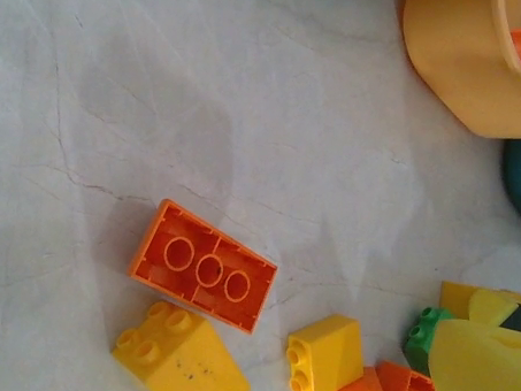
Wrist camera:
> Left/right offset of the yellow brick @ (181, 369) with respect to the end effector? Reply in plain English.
With respect to the gripper tips, the lateral displacement of the yellow brick @ (181, 369) is 0.4 inches left.
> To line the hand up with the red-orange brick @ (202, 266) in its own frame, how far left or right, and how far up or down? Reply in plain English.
To center the red-orange brick @ (202, 266) on the tool axis, the gripper moves 0.1 inches left and 1.6 inches down.
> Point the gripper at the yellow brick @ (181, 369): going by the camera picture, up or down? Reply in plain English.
To point right at the yellow brick @ (181, 369), the image-frame shift for the gripper is down.
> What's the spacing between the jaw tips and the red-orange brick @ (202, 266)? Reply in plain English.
Right now, the red-orange brick @ (202, 266) is 3.6 inches from the gripper tips.
